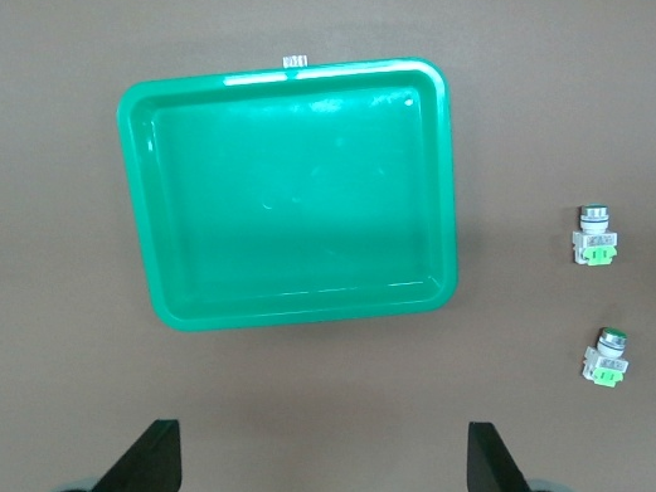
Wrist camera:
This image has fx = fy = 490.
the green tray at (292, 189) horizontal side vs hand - Left.
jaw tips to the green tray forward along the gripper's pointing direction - 37 cm.
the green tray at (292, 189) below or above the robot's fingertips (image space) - Above.
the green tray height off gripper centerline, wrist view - 9 cm up.
